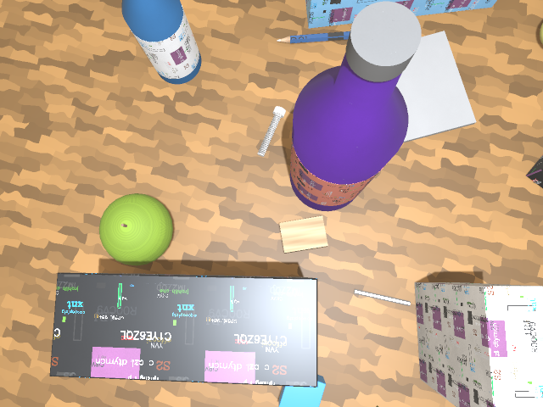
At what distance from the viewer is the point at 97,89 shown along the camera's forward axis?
53.1 centimetres

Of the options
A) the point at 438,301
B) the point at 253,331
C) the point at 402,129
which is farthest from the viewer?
the point at 438,301

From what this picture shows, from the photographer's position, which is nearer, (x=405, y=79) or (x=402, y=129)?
(x=402, y=129)

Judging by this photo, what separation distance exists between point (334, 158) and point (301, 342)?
115mm

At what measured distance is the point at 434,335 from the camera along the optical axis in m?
0.428

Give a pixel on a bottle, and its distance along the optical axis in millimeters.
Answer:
[354, 110], 266 millimeters

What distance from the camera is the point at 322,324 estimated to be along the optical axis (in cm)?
48.7

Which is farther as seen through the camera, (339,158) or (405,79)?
(405,79)

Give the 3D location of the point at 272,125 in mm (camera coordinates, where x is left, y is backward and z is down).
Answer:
(-1, -510, -83)

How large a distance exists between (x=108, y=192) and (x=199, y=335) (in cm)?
27.7

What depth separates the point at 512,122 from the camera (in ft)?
1.682

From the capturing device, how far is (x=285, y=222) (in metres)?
0.485

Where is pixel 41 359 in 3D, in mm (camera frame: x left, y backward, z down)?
(239, -489, 162)

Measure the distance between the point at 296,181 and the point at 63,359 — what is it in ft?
0.800

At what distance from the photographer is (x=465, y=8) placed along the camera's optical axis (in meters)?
0.528

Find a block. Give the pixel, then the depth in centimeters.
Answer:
(303,234), 48.3 centimeters

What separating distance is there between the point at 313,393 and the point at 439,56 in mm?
363

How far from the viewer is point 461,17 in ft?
1.742

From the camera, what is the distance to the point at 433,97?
51.2 centimetres
